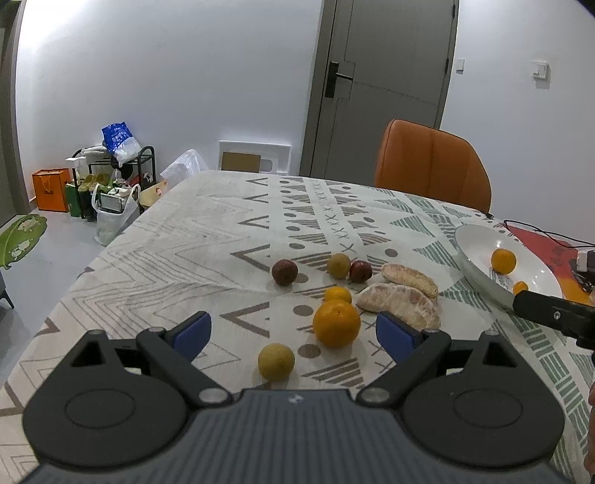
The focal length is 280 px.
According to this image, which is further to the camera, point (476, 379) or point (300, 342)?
point (300, 342)

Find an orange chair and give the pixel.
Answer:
(433,164)

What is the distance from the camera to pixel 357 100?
4.968 ft

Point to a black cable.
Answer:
(539,232)

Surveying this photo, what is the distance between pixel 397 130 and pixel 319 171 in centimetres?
103.2

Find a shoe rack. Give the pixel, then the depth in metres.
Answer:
[111,178], 1.538 metres

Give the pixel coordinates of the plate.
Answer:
(479, 238)

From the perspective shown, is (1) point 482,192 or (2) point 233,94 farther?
(2) point 233,94

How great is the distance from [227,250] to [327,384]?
0.601 ft

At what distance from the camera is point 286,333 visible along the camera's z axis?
0.228m

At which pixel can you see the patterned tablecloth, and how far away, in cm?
(208, 238), 32.5 cm

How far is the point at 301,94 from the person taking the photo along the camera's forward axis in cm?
149.9

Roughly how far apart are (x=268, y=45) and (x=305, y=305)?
65.65 inches

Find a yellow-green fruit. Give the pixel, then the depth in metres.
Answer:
[276,361], 0.180 metres

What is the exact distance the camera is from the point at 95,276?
0.769 ft

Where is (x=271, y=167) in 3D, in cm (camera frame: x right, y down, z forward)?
(-15.3, -51.8, 171.8)

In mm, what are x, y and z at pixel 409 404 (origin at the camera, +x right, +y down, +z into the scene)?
(27, 36, 54)

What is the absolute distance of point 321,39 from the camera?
4.287ft

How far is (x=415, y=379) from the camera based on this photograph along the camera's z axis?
0.215ft

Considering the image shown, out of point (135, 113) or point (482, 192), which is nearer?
point (482, 192)

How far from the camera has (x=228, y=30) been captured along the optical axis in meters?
1.260

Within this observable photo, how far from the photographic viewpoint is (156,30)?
1.196 meters

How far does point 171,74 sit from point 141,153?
55.1cm
